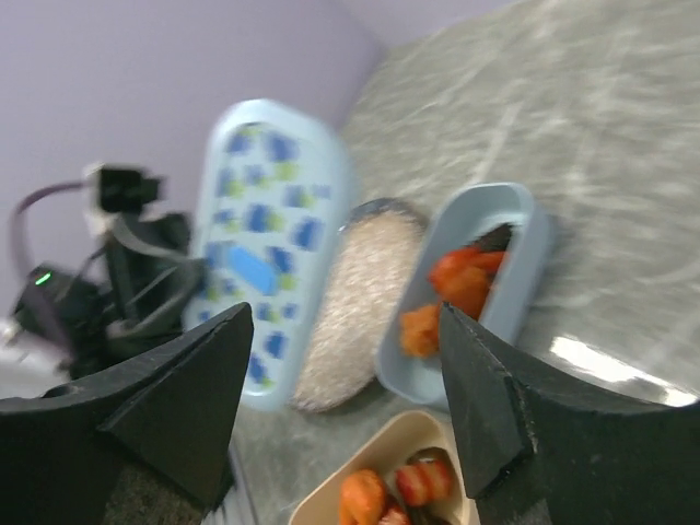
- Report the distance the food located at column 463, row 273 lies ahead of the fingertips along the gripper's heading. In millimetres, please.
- 127 millimetres
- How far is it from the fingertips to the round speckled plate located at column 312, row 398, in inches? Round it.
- 13 inches
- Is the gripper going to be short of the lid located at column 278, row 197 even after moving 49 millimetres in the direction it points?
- yes
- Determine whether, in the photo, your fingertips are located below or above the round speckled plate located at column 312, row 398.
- above
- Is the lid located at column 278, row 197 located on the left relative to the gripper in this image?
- yes
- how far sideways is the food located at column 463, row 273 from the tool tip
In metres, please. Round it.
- right: 0.09 metres
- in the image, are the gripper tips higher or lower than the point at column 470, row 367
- higher
